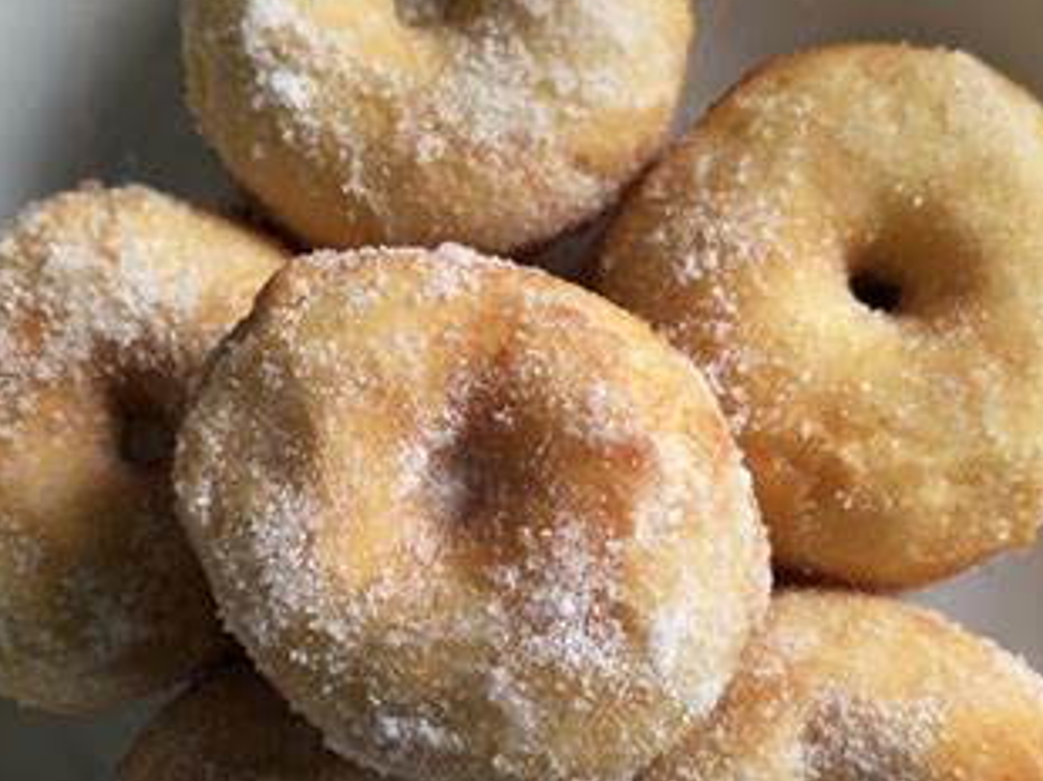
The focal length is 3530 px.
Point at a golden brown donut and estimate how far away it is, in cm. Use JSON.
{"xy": [472, 523], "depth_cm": 43.3}
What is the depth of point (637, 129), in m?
0.482
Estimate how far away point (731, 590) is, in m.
0.433
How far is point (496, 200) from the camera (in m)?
0.478
